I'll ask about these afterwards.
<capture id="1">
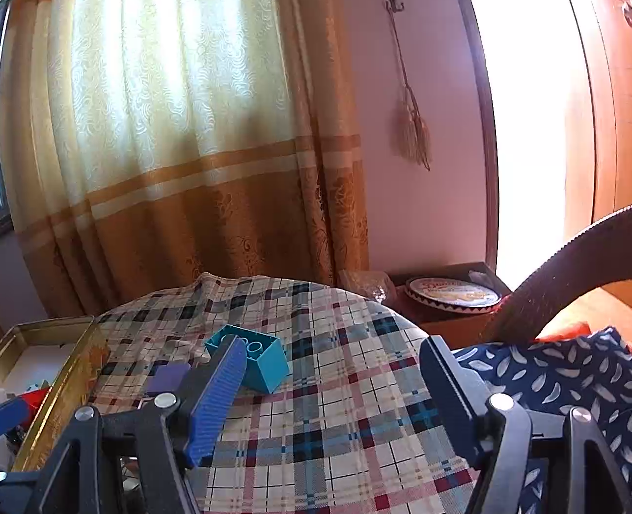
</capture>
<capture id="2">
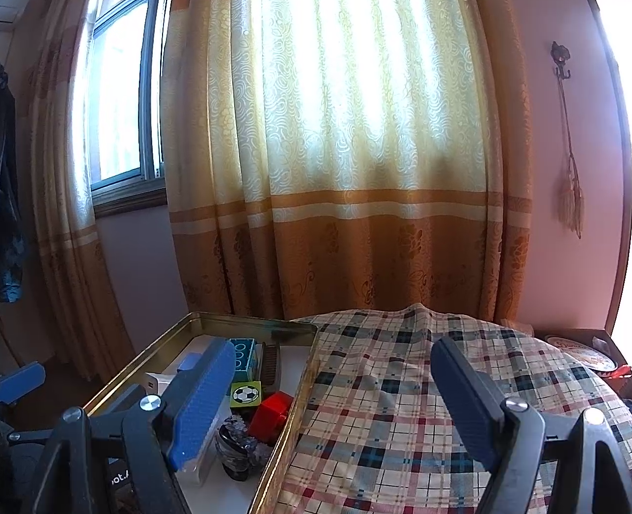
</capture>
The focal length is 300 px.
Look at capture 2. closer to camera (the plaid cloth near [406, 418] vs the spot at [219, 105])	the plaid cloth near [406, 418]
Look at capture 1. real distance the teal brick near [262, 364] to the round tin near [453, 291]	636 millimetres
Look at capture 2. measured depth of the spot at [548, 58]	544 millimetres
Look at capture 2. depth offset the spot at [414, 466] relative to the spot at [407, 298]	-495 millimetres
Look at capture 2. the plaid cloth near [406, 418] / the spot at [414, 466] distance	64 millimetres
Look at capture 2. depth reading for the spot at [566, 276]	695 millimetres
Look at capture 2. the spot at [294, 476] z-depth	213 millimetres
